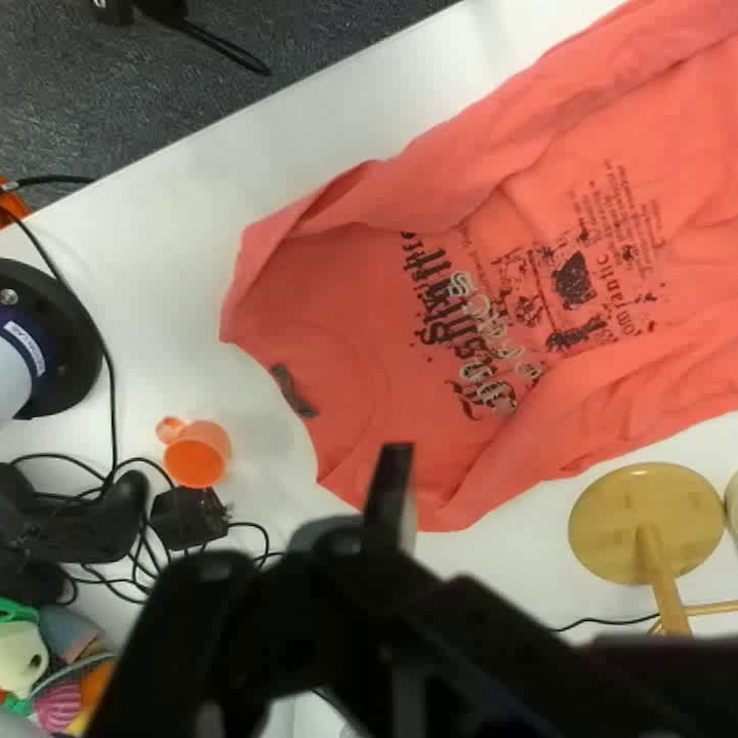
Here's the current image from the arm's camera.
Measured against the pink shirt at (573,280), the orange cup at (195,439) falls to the left in the image.
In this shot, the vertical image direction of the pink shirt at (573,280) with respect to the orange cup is up.
